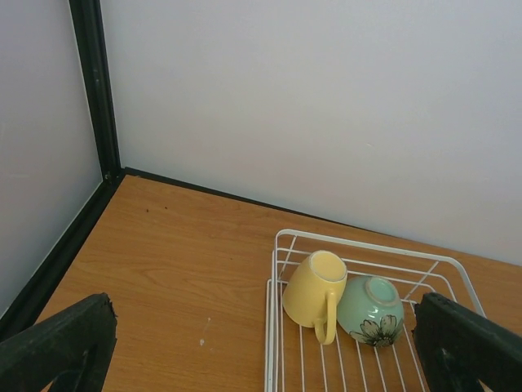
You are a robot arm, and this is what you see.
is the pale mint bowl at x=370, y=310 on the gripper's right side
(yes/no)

Yes.

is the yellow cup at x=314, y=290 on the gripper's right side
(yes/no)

Yes.

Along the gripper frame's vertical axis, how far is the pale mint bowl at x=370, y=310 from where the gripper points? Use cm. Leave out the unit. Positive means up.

-28.1

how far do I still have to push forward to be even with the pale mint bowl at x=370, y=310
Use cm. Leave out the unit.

28.9

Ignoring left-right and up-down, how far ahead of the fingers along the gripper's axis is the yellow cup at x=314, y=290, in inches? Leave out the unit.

10.8

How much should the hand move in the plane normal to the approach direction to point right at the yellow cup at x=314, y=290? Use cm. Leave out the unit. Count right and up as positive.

7.3, -22.9

